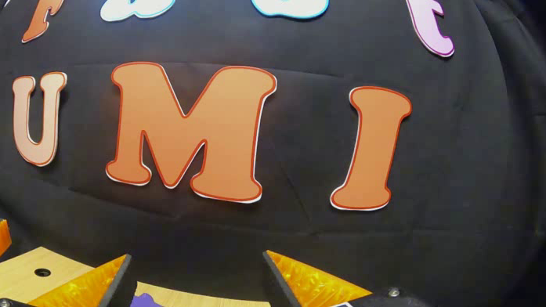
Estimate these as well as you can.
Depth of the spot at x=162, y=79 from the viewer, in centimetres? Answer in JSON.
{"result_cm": 45}
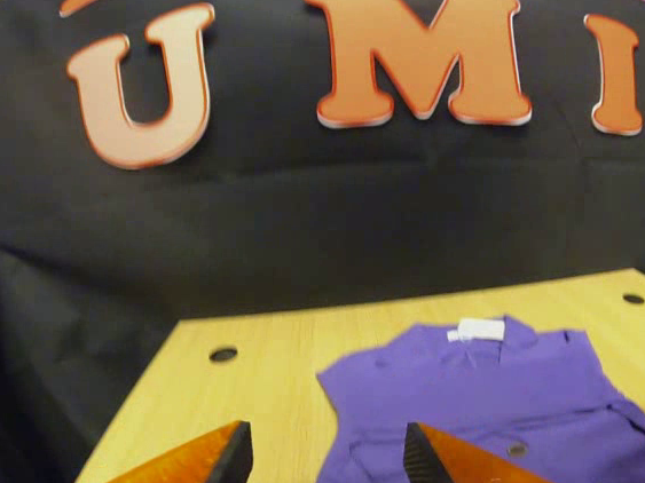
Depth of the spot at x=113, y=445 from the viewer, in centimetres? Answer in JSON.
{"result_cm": 43}
